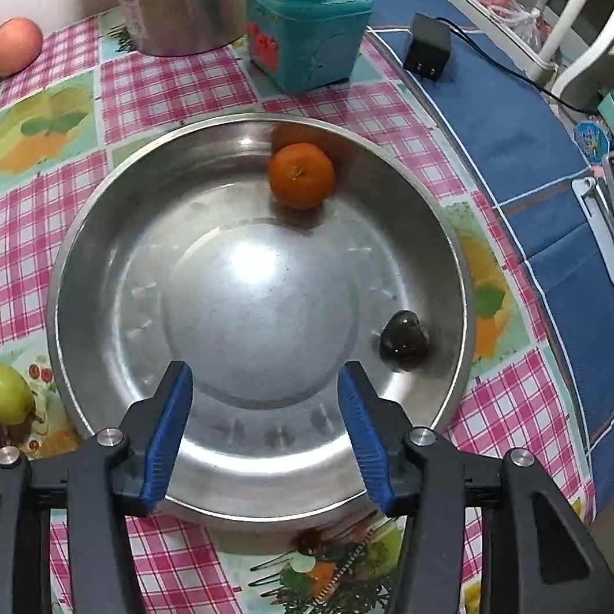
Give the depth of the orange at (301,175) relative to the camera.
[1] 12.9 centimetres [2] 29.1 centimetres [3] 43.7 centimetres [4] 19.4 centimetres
4

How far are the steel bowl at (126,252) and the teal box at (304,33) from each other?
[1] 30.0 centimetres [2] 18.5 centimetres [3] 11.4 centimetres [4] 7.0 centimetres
2

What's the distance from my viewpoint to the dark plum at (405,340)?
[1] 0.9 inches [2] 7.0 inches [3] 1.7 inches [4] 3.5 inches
2

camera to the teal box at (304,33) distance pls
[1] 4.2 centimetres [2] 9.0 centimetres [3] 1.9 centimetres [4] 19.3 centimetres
4

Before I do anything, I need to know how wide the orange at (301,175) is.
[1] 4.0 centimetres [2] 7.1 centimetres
1

